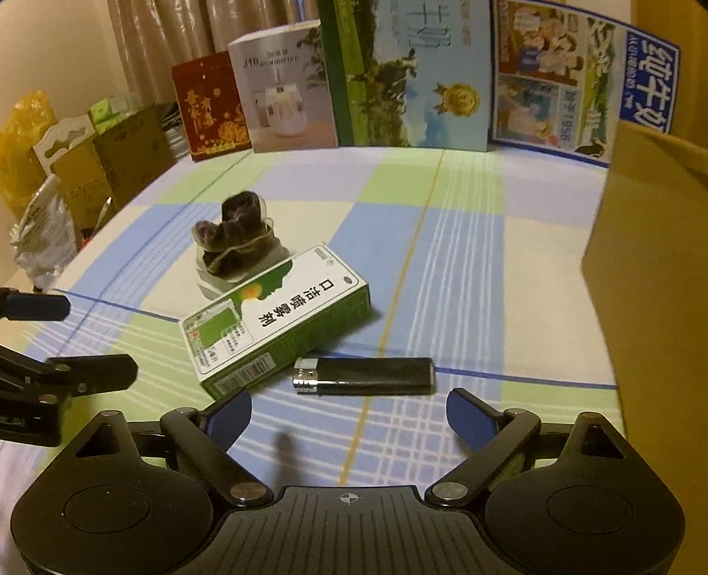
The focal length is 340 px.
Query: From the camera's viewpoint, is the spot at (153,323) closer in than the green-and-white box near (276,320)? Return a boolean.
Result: false
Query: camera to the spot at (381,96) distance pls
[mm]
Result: around 383 mm
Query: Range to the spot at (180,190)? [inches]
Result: around 17 in
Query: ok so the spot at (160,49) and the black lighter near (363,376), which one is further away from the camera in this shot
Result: the spot at (160,49)
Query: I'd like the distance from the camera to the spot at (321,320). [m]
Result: around 0.20 m
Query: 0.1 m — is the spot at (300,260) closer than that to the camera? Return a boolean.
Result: false
